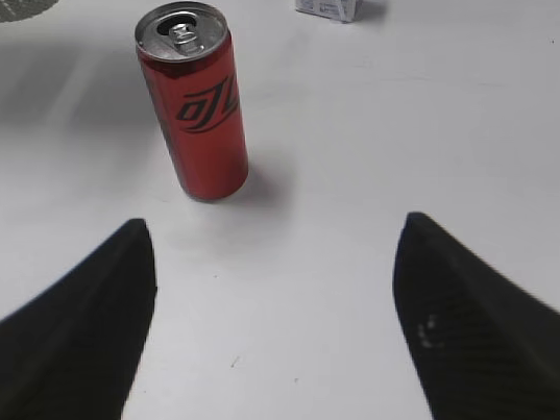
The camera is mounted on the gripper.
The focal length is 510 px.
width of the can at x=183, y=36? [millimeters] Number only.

52

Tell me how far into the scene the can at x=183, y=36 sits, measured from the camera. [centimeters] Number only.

28.8

